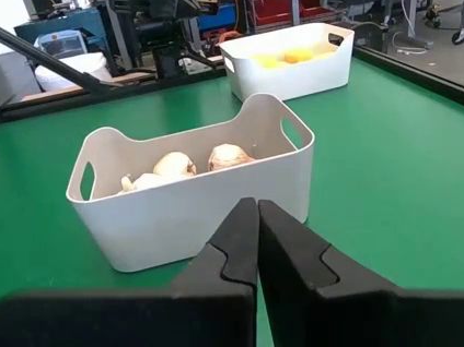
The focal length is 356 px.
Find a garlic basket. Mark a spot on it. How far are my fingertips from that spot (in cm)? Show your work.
Where the fingertips would meet: pixel (259, 214), depth ≈ 10.9 cm
Garlic basket: pixel (191, 188), depth ≈ 25.4 cm
Forward = object depth − fingertip depth = 25.4 − 10.9 = 14.5 cm
Right of the fingertips ≈ -3.4 cm
Down from the fingertips ≈ 0.6 cm
Total distance = √(forward² + right² + down²) = √(14.5² + (-3.4)² + 0.6²) = 14.9 cm
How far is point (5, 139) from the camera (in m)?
0.61
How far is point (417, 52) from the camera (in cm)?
322.2
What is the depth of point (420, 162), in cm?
36.6
